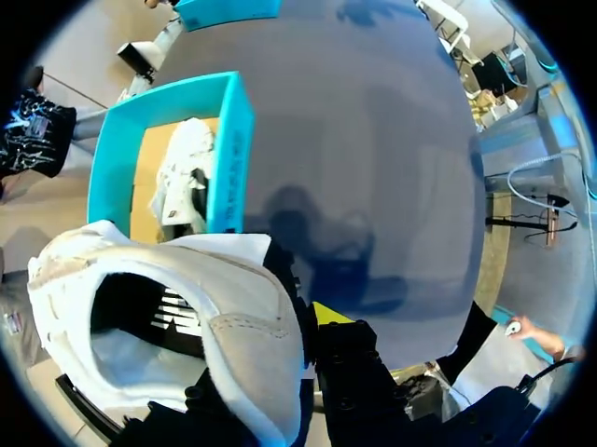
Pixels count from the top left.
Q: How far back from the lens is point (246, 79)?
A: 34.2 centimetres
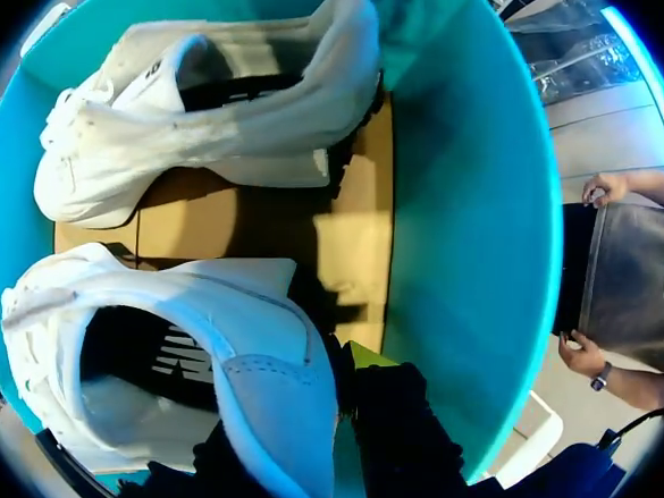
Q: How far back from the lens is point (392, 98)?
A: 18.2 centimetres
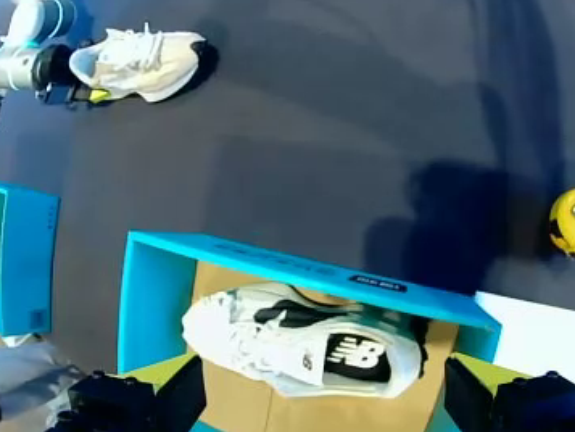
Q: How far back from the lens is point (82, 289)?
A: 57.2 centimetres
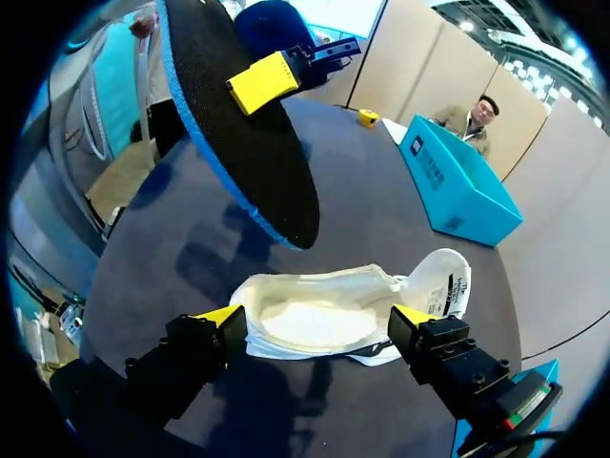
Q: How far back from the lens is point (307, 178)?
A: 13.3 centimetres
